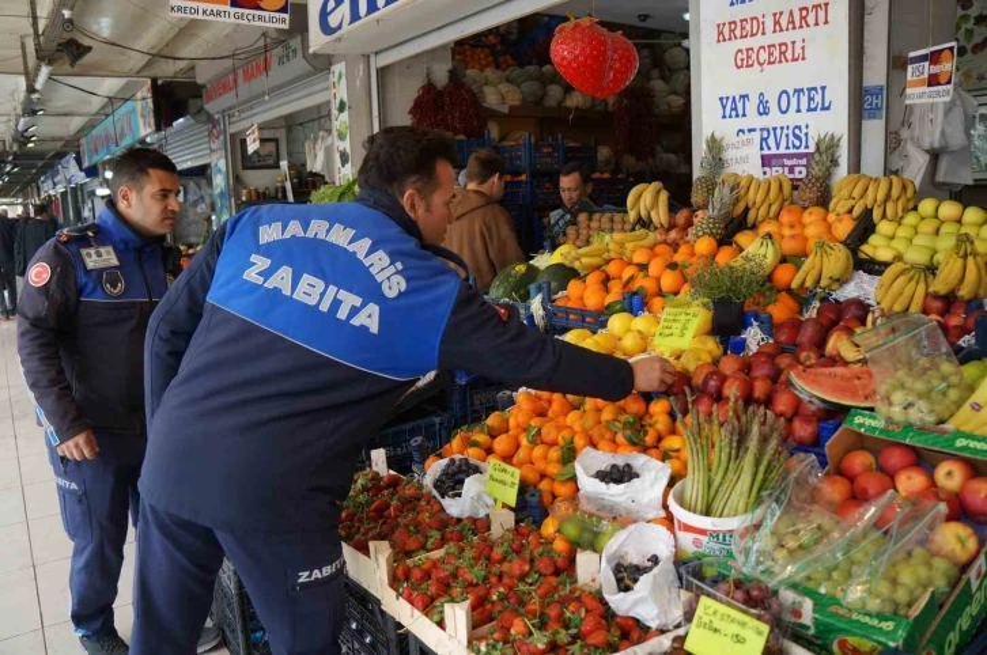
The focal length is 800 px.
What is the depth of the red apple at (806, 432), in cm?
221.1
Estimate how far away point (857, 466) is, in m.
2.004
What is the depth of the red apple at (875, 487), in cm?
193.4
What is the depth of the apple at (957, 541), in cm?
168.6
